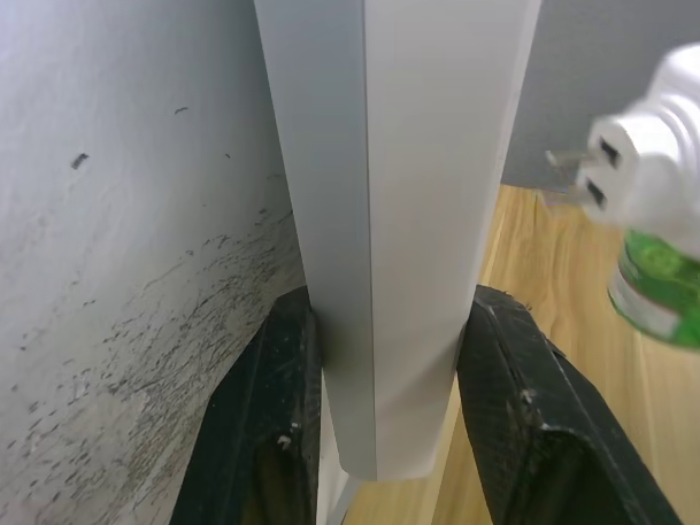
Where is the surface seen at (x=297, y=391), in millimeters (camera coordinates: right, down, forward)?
(-8, 18, 65)

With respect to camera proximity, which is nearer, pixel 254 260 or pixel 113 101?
pixel 113 101

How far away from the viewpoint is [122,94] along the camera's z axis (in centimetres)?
6.3

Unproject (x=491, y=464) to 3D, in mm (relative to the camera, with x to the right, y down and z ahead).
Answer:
(22, 31, 70)

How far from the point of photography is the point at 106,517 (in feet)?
0.284

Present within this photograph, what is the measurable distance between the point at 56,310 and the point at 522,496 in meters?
0.070

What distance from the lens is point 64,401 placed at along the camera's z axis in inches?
2.67

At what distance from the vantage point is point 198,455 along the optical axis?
6.0cm

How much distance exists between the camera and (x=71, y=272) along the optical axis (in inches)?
2.47

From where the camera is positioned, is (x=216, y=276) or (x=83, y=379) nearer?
(x=83, y=379)

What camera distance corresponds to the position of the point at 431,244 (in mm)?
67

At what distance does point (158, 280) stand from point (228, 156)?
1.07 inches

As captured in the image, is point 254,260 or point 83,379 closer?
point 83,379

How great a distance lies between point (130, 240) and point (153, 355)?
24 mm

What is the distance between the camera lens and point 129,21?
6.2cm

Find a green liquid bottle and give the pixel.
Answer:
(664, 291)

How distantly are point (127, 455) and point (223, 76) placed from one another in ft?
0.241

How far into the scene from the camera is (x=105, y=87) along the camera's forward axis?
0.199 ft
